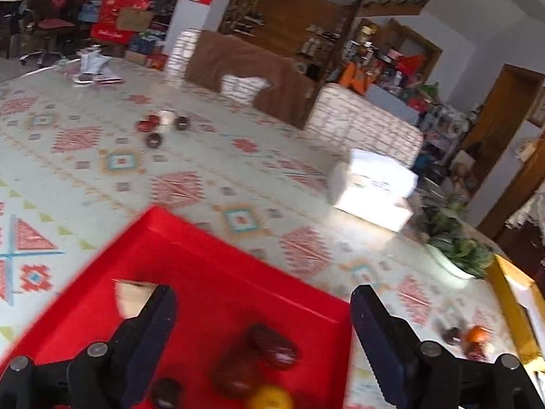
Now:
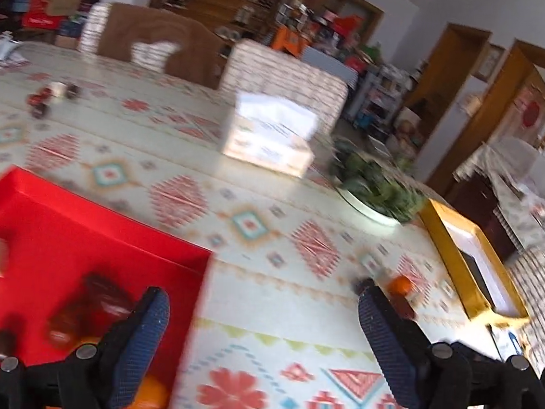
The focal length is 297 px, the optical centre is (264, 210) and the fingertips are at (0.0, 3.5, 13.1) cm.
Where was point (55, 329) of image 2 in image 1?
[235, 380]
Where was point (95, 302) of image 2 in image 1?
[269, 353]
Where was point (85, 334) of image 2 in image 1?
[261, 382]
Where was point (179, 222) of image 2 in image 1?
[311, 272]
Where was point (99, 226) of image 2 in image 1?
[249, 275]
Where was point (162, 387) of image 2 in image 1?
out of view
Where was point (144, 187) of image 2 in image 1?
[275, 236]
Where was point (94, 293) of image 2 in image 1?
[266, 344]
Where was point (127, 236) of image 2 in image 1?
[275, 286]
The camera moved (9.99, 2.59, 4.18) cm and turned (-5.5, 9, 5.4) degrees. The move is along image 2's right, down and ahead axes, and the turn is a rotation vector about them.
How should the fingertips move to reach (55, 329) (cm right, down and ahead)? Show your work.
Same point in image 1: (235, 380)
Lens distortion: too large to triangulate
Depth by eye ≈ 15.1 cm
Right of the camera ≈ -14.1 cm
Down from the camera ≈ 8.0 cm
From the fingertips = (right, down, depth) − fingertips = (-14.1, 8.0, 15.1) − (0.0, 3.5, 13.1) = (-14.1, 4.5, 2.0) cm
Between the fingers? no
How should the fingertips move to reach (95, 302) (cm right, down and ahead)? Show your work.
Same point in image 1: (269, 353)
Lens distortion: too large to triangulate
Depth by eye ≈ 18.3 cm
Right of the camera ≈ -12.4 cm
Down from the camera ≈ 6.7 cm
From the fingertips = (right, down, depth) − fingertips = (-12.4, 6.7, 18.3) − (0.0, 3.5, 13.1) = (-12.4, 3.2, 5.2) cm
Between the fingers? no
